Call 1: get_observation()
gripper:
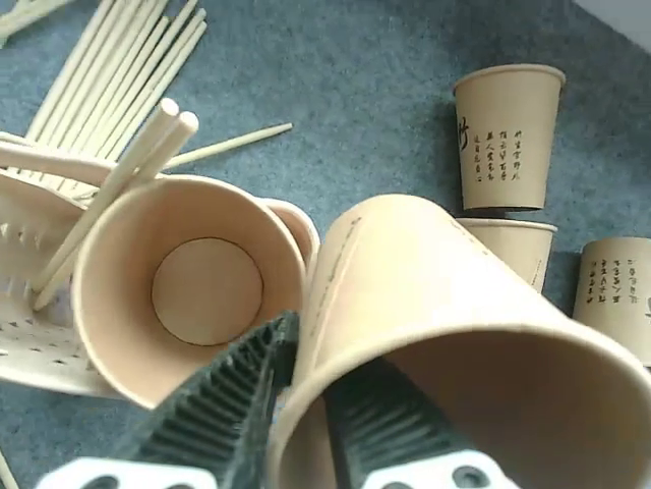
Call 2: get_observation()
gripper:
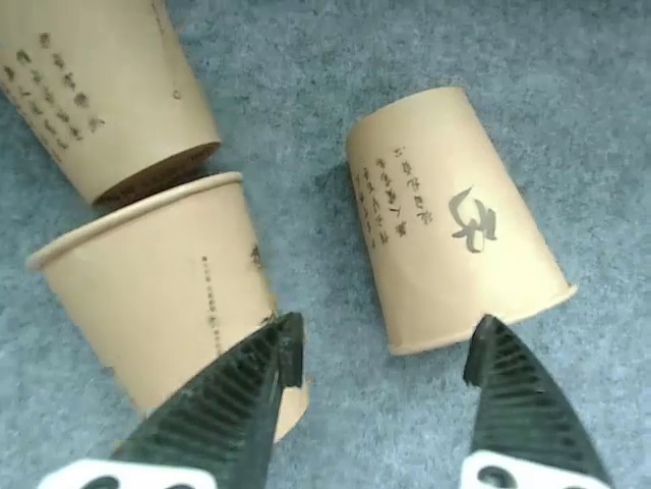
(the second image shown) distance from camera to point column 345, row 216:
22.3 cm
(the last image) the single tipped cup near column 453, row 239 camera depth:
16.3 cm
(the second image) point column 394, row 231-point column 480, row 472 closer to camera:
point column 480, row 472
